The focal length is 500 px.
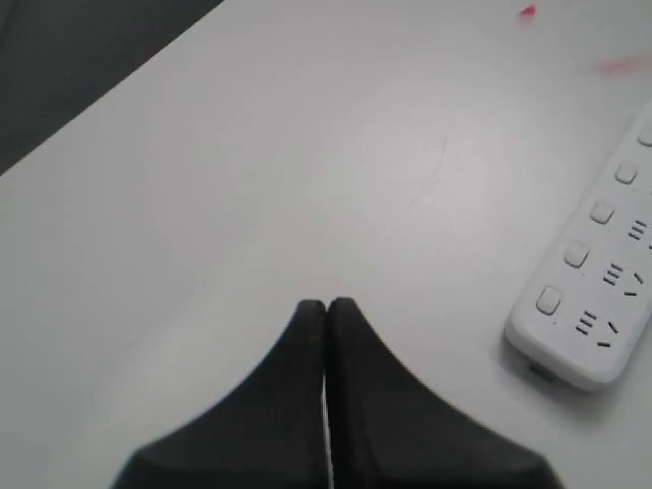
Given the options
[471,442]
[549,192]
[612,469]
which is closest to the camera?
[471,442]

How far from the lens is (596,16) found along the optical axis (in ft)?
1.723

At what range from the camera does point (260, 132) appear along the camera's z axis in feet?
1.615

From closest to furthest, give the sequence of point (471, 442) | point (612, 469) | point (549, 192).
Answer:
point (471, 442) < point (612, 469) < point (549, 192)

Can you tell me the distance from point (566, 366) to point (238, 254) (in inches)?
10.09

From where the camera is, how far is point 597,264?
0.352 meters

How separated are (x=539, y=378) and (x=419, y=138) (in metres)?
0.230

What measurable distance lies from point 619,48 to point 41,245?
1.892 ft

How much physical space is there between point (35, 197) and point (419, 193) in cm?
35.8

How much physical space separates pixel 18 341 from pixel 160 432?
14.6cm

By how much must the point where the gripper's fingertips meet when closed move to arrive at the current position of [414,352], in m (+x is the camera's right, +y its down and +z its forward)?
(0.063, 0.063, 0.244)

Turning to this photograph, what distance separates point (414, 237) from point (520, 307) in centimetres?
10.4

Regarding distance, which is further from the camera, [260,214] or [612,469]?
[260,214]

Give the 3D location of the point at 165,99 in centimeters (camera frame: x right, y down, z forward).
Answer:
(-16.7, -12.9, 53.1)

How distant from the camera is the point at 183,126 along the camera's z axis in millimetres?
507

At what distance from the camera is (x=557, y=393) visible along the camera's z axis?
1.105ft

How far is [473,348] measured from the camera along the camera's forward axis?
1.182 feet

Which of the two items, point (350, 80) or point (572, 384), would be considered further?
point (350, 80)

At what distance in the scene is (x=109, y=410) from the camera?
0.367 metres

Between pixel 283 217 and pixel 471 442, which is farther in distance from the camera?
pixel 283 217

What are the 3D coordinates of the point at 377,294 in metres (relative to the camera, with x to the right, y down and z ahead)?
(0.042, 0.057, 0.391)

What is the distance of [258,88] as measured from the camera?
52.6 cm

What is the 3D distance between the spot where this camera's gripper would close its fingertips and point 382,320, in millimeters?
267

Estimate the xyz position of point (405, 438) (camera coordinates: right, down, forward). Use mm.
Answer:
(10, 27, 62)

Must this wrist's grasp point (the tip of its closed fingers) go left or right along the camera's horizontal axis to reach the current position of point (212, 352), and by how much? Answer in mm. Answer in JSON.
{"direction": "left", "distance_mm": 86}

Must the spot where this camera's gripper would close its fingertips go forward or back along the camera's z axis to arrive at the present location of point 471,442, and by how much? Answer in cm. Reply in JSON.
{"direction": "back", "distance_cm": 5.9}

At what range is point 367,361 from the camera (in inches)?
3.40
